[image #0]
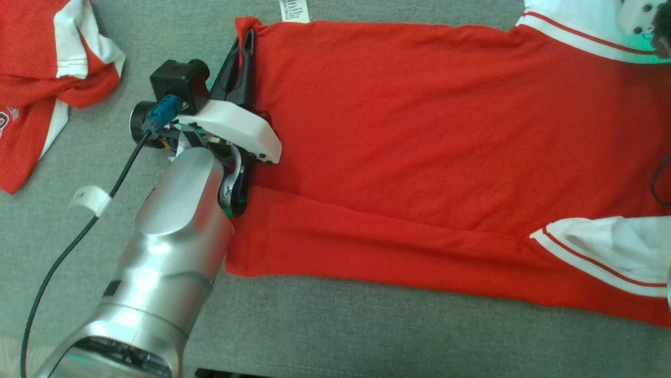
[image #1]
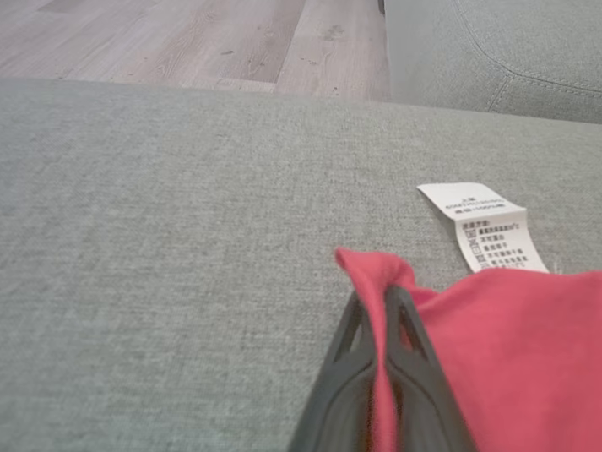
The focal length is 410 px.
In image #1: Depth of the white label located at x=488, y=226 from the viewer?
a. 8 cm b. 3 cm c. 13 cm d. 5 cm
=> c
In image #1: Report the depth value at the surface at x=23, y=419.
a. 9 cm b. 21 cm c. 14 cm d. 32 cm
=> a
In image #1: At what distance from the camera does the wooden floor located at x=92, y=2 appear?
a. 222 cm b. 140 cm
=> b
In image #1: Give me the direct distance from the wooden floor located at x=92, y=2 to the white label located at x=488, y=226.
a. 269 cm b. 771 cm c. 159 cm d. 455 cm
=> c
